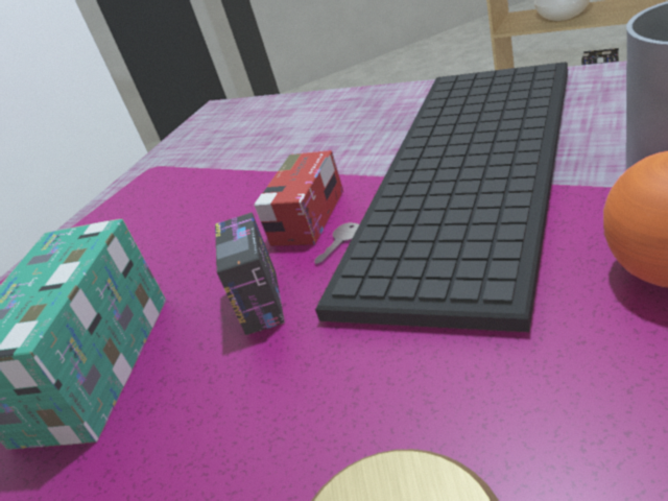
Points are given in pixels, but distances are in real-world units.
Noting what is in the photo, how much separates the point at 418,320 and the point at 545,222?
12.0 cm

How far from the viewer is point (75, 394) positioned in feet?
1.154

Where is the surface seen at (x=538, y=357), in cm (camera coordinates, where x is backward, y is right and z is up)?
(-33.0, 10.9, -5.7)

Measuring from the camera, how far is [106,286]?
1.298 ft

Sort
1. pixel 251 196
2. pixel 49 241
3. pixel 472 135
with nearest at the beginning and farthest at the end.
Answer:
1. pixel 49 241
2. pixel 472 135
3. pixel 251 196

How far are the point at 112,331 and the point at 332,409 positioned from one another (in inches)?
6.11

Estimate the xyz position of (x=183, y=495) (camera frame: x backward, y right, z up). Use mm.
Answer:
(-318, -77, -125)

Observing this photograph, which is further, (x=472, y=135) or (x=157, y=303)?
(x=472, y=135)

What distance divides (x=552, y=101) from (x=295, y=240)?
0.255m

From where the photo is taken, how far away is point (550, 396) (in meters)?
0.308

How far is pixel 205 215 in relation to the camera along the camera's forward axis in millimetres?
561

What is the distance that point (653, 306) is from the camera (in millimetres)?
338

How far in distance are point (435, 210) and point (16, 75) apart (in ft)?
1.912

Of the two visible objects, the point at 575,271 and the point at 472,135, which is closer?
the point at 575,271

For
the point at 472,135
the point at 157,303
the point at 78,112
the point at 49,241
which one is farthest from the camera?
the point at 78,112

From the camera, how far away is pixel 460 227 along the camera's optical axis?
415mm

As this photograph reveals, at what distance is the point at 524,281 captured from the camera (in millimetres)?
360

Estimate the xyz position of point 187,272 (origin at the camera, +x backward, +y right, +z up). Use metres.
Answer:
(-0.490, -0.116, -0.018)

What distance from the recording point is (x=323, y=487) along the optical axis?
0.260m

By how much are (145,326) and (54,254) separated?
0.252ft

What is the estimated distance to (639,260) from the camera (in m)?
0.323

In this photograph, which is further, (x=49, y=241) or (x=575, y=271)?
(x=49, y=241)

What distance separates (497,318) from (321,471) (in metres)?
0.126
